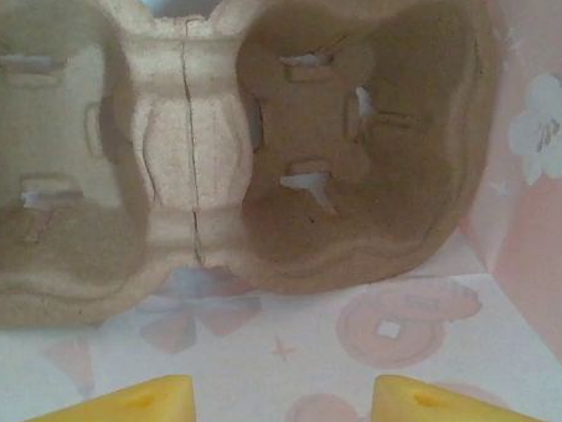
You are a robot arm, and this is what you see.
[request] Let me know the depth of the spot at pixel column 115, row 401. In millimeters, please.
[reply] I'd estimate 77 millimeters.
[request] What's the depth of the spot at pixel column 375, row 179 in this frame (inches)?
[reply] The depth is 8.5 inches.
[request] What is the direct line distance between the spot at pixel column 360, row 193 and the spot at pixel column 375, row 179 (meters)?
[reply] I'd say 0.009 meters.
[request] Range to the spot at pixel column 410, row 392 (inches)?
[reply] The camera is 3.2 inches from the spot at pixel column 410, row 392.
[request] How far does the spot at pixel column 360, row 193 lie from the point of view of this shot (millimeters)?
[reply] 218 millimeters, roughly.
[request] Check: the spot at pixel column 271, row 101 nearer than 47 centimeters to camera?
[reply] Yes
